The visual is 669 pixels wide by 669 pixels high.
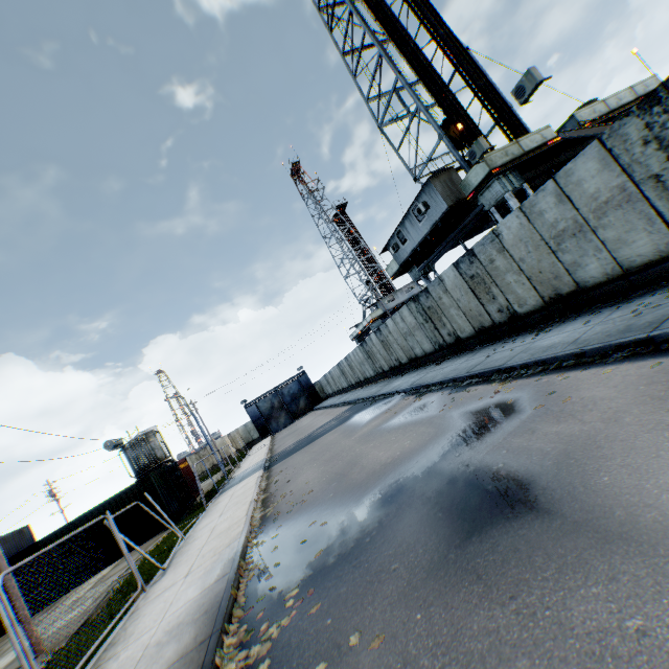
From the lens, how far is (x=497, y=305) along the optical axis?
1205cm

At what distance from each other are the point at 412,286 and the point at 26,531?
51.4 meters

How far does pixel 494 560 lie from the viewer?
3.12 metres

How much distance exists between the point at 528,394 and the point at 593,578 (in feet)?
14.8

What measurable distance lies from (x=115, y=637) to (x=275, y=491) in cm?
559

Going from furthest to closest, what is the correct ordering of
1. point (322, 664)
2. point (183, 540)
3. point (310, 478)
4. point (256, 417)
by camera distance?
point (256, 417), point (183, 540), point (310, 478), point (322, 664)

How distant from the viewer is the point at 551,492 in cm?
354

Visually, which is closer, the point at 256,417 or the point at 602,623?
the point at 602,623

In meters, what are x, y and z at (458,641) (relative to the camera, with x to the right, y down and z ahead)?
(0.96, 2.37, 2.59)

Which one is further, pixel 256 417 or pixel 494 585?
pixel 256 417

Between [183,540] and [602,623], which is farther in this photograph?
[183,540]

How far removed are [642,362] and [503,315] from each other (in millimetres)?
7181

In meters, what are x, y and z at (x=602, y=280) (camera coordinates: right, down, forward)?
(6.79, -1.36, 8.48)

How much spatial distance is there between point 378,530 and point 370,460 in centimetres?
363

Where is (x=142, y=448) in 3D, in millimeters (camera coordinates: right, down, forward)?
(-15599, 9309, 27203)

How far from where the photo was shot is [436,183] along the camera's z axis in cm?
1678

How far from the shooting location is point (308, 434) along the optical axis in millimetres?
22953

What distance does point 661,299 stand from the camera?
6539 mm

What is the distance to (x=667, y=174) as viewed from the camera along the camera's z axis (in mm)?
6461

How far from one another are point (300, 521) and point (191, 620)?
2577mm

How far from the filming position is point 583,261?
28.4ft

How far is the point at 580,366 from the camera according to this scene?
6305 mm

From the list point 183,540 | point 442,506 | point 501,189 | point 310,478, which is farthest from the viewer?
point 501,189
